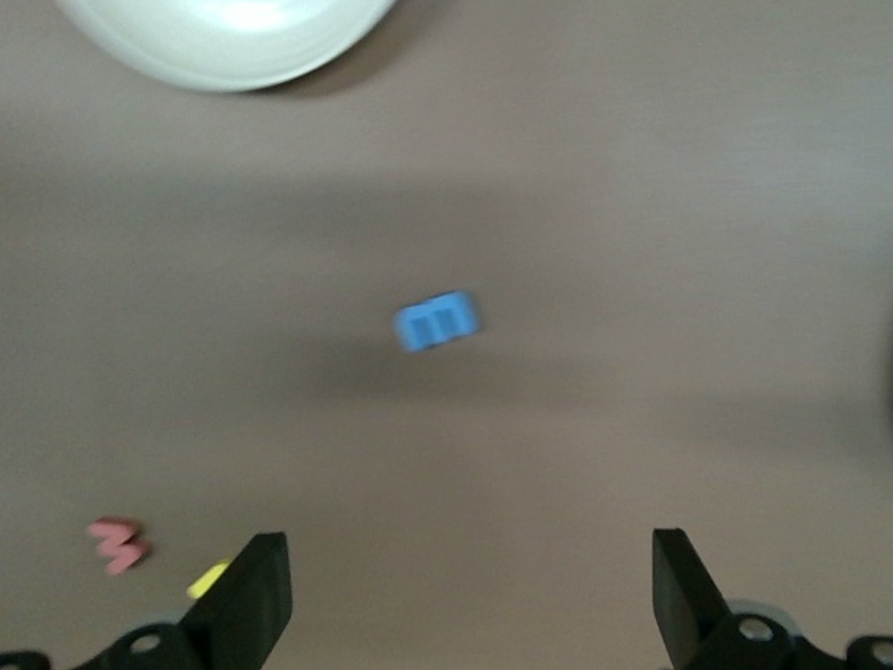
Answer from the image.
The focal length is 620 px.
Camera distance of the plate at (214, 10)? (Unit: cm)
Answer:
The picture puts the plate at (214, 10) at a depth of 30.4 cm.
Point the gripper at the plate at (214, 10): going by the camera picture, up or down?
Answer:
In the wrist camera frame, the gripper points at the plate at (214, 10) by going up.
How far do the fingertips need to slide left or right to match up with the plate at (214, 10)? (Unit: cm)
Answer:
Relative to the jaws, the side-to-side position of the plate at (214, 10) is 13.6 cm to the left.
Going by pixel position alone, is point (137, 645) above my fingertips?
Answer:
No.
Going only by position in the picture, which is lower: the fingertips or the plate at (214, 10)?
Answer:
The fingertips are lower in the picture.
